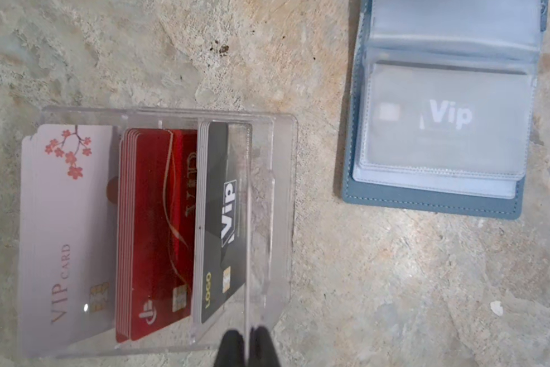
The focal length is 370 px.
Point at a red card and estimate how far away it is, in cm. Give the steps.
Pixel: (158, 160)
Endpoints: (153, 332), (158, 129)
Span in pixels = √((158 − 153)² + (332 − 129)²) = 203 px
True span ≈ 8.7 cm
Distance from the camera = focal length × true span / span in pixels = 370 × 8.7 / 203 = 15.9 cm
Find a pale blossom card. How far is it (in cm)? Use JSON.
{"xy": [72, 152], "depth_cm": 15.9}
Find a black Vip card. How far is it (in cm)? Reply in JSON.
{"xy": [225, 236], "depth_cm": 18.8}
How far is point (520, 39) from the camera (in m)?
0.206
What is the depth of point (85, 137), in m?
0.163
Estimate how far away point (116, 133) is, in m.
0.173
